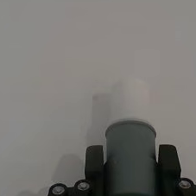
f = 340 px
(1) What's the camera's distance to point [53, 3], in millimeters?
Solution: 242 mm
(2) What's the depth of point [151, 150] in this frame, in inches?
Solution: 6.0 in
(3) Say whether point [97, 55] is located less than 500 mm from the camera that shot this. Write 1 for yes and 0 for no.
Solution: 1
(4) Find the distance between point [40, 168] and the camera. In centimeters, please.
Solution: 17.3 cm
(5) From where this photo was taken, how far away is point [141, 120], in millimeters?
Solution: 158 mm
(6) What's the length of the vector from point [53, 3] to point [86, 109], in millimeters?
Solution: 89 mm
